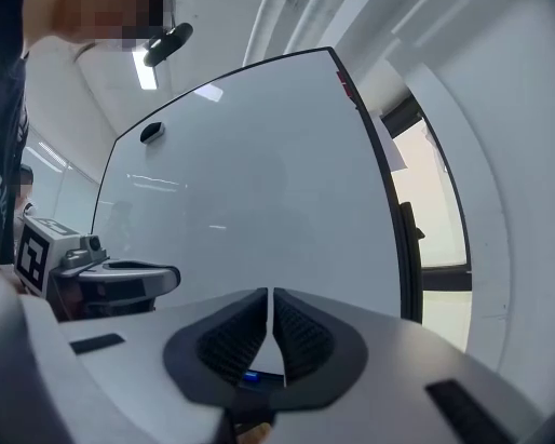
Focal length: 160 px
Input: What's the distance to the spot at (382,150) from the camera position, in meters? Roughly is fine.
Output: 0.29 meters
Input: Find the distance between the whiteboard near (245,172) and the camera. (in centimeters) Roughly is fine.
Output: 36 centimeters
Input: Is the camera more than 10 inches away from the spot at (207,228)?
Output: yes
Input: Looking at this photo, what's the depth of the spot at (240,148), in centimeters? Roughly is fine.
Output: 38 centimeters
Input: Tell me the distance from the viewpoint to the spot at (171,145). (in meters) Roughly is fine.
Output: 0.46 meters
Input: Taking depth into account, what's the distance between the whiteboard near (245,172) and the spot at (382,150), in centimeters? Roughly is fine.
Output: 30 centimeters
